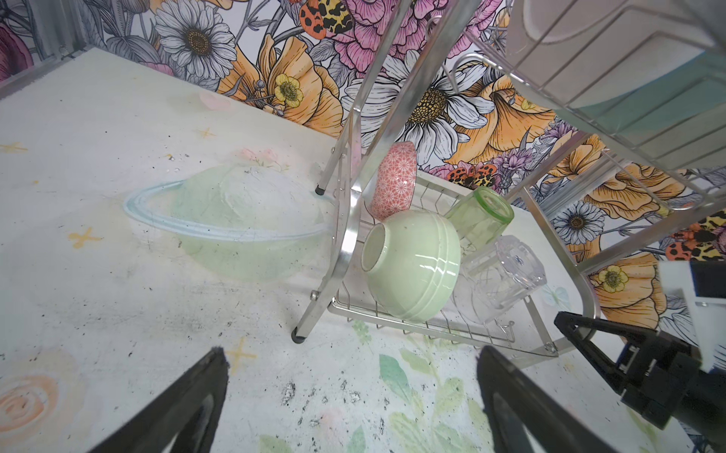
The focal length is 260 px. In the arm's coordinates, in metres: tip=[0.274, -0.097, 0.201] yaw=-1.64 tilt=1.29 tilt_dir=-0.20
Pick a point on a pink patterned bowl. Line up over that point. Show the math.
Pink patterned bowl: pixel (394, 180)
Spot straight below the gripper: (257, 440)
Gap right in the image ≈ 0.069 m
Gap up in the image ≈ 0.190 m
Image right, in the arm's axes = (cos(yaw), sin(yaw)) = (cos(-1.64), sin(-1.64)) = (-0.069, -0.998)
Image up, in the arm's axes = (-sin(yaw), cos(yaw)) = (0.998, -0.069)
Move = gap right × image right + gap up × image up = 0.069 × (-0.069, -0.998) + 0.190 × (0.998, -0.069) = (0.185, -0.082) m
New position = tip + move = (0.274, -0.097) + (0.185, -0.082) = (0.459, -0.179) m
Distance to move = √(0.185² + (-0.082)²) = 0.202 m
Lined up before moving (within 0.02 m)? 0.202 ≥ 0.02, so no
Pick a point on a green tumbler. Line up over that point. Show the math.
Green tumbler: pixel (481, 215)
Spot straight below the gripper: (257, 440)
Gap right in the image ≈ 0.202 m
Gap up in the image ≈ 0.200 m
Image right, in the arm's axes = (cos(yaw), sin(yaw)) = (cos(-1.64), sin(-1.64)) = (-0.069, -0.998)
Image up, in the arm's axes = (-sin(yaw), cos(yaw)) = (0.998, -0.069)
Move = gap right × image right + gap up × image up = 0.202 × (-0.069, -0.998) + 0.200 × (0.998, -0.069) = (0.186, -0.215) m
New position = tip + move = (0.274, -0.097) + (0.186, -0.215) = (0.460, -0.312) m
Distance to move = √(0.186² + (-0.215)²) = 0.284 m
Lined up before moving (within 0.02 m)? 0.284 ≥ 0.02, so no
